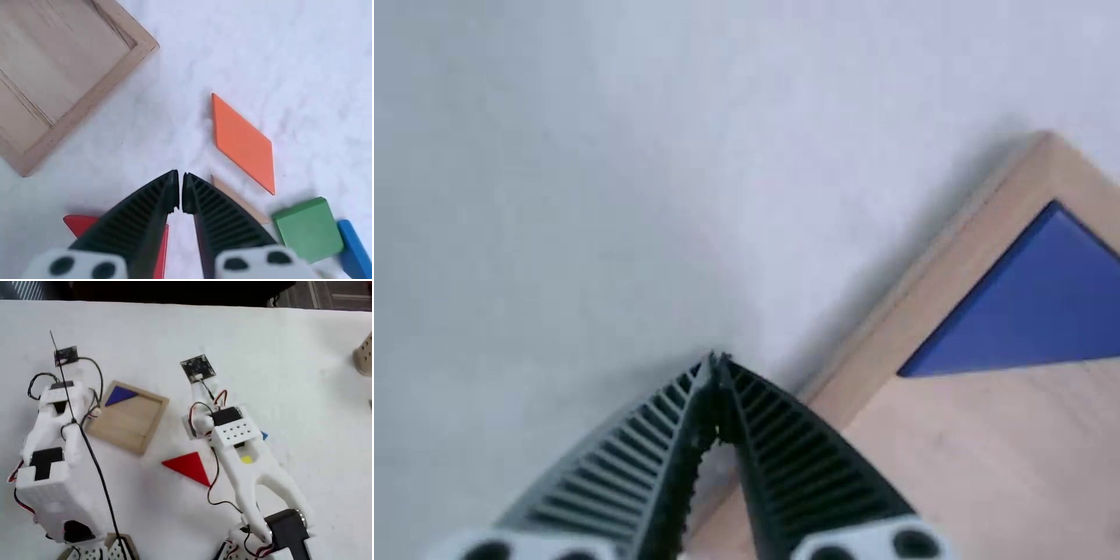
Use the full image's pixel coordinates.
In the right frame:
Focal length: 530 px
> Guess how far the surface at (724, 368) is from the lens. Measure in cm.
About 11.8 centimetres.
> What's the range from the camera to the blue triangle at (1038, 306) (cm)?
Looks like 11.8 centimetres.
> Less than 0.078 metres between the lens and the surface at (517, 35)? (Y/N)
N
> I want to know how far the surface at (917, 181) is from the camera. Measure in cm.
The depth is 12.0 centimetres.
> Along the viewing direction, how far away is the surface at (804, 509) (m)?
0.084 metres.
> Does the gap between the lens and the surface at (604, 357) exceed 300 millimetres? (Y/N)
N
